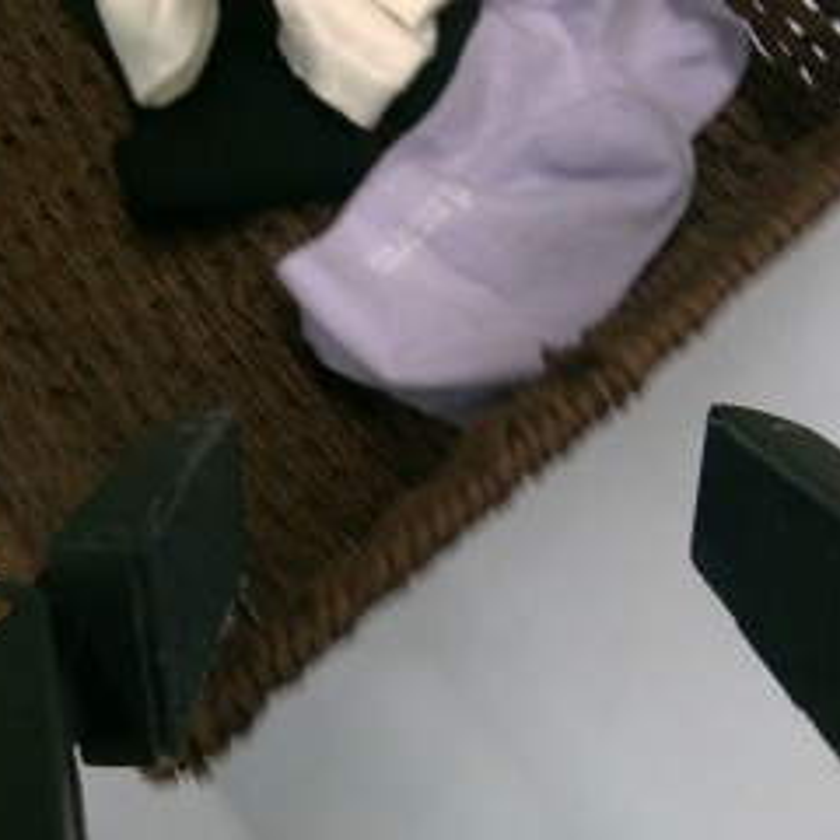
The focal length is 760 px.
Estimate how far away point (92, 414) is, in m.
0.238
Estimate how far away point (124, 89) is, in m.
0.258
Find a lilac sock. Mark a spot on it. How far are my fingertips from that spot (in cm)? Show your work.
Where the fingertips would meet: pixel (471, 463), depth ≈ 11.2 cm
Lilac sock: pixel (502, 225), depth ≈ 22.9 cm
Forward = object depth - fingertip depth = 22.9 - 11.2 = 11.7 cm
Right of the fingertips ≈ 1.8 cm
Down from the fingertips ≈ -6.5 cm
Straight-line distance = sqrt(forward^2 + right^2 + down^2) = sqrt(11.7^2 + 1.8^2 + (-6.5)^2) = 13.5 cm
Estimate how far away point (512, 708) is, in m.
0.235
